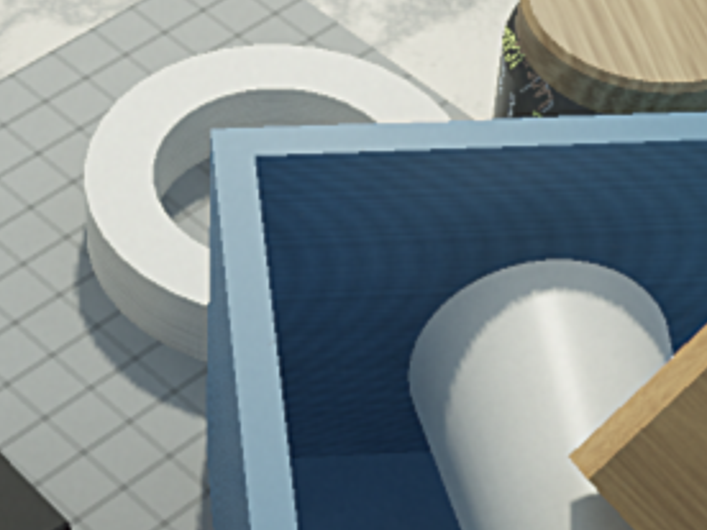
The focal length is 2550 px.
Need to know if the spot at pixel (257, 19) is further from the camera than the cup seen at (531, 508).

yes

Depth estimate for the spot at pixel (277, 198), please. Measure in meters.

0.64 m

Estimate depth: the spot at pixel (172, 226). Measure in meters.

0.74 m

please estimate depth for the spot at pixel (108, 272)
Measure in meters.

0.74 m

What distance is there between the spot at pixel (705, 257) and the cup seen at (531, 508), in meters?

0.11 m

Let me know the depth of the spot at pixel (705, 257). Measure in meters.

0.67 m

camera to the spot at pixel (621, 111) distance pls
Measure in meters.

0.68 m

